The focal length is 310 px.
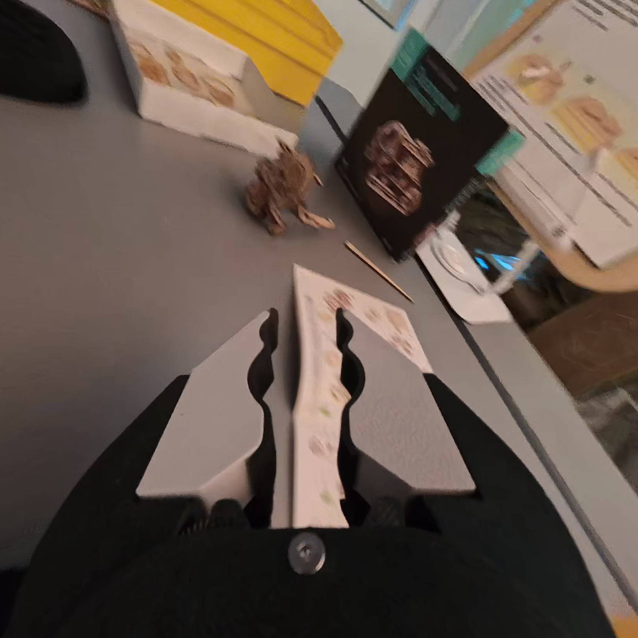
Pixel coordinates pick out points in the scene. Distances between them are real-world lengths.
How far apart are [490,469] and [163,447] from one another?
0.073 metres

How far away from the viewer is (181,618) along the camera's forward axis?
1.59 inches

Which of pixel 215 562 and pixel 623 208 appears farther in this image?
pixel 623 208

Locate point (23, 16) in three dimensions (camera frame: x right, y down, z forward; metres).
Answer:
(-0.248, -0.250, 0.269)

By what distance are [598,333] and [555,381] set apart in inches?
89.34

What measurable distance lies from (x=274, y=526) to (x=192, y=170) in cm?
30.6

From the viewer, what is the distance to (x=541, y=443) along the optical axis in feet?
1.158

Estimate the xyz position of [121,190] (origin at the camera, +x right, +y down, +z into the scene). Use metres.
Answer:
(-0.153, -0.098, 0.242)

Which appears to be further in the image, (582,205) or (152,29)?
(152,29)

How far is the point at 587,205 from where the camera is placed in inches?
12.81

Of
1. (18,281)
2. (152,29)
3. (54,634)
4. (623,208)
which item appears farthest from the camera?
(152,29)

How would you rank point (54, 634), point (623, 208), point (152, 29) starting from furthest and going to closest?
point (152, 29)
point (623, 208)
point (54, 634)

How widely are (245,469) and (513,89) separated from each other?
19.75 inches

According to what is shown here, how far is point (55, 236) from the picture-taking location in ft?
0.633

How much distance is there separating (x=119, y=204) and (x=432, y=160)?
1.033 ft

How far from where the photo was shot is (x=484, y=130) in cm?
31.9

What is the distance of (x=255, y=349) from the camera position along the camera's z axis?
10.3 centimetres

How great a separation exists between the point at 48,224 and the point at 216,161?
0.596 ft

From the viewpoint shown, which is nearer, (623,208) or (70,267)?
(70,267)

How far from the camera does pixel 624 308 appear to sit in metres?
2.057

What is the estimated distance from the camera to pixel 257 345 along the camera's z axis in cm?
10.5

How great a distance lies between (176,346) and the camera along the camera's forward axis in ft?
0.636

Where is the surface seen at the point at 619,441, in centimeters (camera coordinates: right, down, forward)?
(218.9, 91.5, 229.6)
